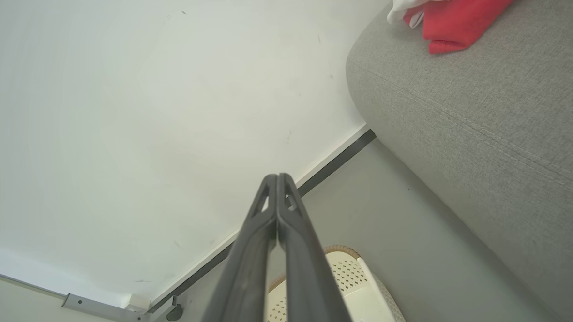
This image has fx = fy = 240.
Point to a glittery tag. glittery tag not visible
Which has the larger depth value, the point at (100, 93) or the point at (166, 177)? the point at (166, 177)
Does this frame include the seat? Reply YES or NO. YES
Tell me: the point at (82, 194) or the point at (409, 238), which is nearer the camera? the point at (409, 238)
